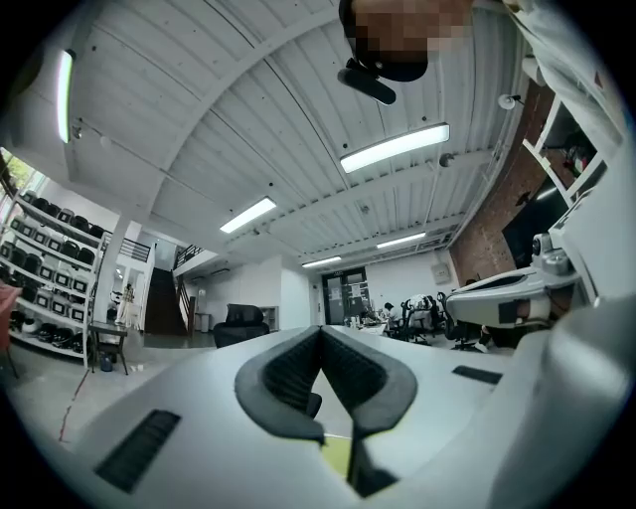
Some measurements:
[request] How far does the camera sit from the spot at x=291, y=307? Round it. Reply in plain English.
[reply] From the lens, the spot at x=291, y=307 is about 3.8 meters away.
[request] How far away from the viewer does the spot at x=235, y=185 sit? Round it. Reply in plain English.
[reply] The range from the camera to the spot at x=235, y=185 is 1.9 meters.
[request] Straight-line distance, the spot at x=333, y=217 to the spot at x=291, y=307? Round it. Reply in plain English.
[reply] The spot at x=333, y=217 and the spot at x=291, y=307 sit about 2.5 meters from each other.
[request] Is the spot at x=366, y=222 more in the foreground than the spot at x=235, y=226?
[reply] Nope.
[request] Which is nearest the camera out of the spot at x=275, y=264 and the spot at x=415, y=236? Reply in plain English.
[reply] In the depth comparison of the spot at x=275, y=264 and the spot at x=415, y=236, the closer one is the spot at x=415, y=236.
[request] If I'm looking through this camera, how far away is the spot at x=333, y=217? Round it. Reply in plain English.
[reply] The image puts the spot at x=333, y=217 at a depth of 2.8 meters.
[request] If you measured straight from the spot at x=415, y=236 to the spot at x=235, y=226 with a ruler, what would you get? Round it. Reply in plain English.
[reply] Going straight from the spot at x=415, y=236 to the spot at x=235, y=226 covers 3.5 meters.
